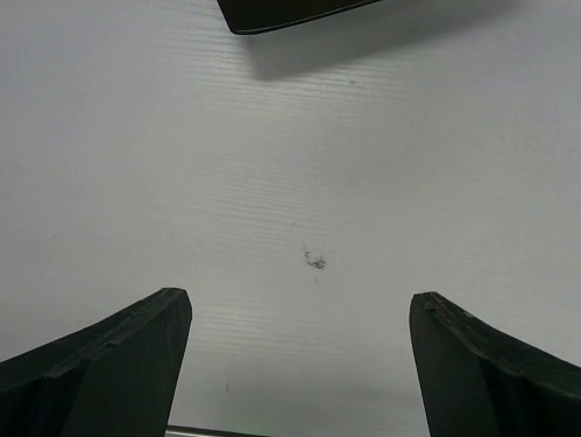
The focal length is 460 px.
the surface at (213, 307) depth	33.4 centimetres
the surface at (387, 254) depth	32.4 centimetres
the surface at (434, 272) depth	32.2 centimetres
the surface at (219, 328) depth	33.5 centimetres
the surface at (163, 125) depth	33.0 centimetres
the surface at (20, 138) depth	33.8 centimetres
